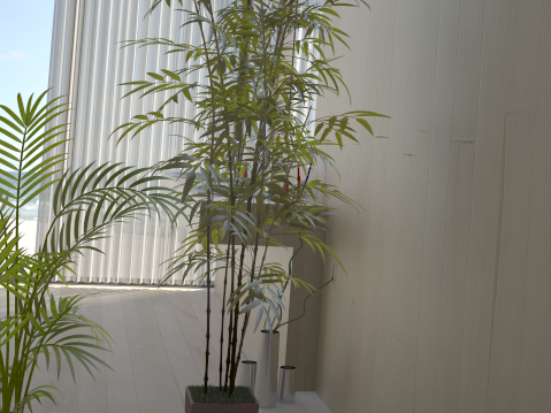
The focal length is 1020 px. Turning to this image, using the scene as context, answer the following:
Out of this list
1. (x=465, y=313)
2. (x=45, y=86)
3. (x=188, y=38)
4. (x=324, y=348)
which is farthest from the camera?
(x=45, y=86)

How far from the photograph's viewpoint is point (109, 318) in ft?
18.7

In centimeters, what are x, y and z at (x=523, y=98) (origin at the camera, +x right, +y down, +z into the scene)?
(59, -26, 238)

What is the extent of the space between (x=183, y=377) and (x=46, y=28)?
42.5 feet

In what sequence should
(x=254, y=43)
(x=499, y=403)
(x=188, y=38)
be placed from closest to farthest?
(x=499, y=403), (x=254, y=43), (x=188, y=38)

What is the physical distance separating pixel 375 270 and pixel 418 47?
2.68ft

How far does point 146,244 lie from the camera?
6722 mm

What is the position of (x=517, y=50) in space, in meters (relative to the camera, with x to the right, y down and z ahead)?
(0.59, -0.38, 2.42)

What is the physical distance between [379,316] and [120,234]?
3413mm

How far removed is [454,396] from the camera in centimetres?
276

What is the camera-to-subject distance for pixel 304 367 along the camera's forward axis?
435 centimetres

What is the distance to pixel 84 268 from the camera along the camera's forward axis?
6643 mm

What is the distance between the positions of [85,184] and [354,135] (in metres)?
1.25

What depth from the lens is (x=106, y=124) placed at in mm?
6583

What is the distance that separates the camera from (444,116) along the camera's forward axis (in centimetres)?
292

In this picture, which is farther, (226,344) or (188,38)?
(188,38)

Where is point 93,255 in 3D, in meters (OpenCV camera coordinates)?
(-1.15, 0.31, 6.67)

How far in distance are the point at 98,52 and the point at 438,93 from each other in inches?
156

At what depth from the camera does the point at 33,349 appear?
9.75ft

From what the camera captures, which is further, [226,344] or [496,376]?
[226,344]

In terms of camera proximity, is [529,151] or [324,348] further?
[324,348]

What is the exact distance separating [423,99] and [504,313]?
0.89 metres

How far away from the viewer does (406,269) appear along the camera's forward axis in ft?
10.5
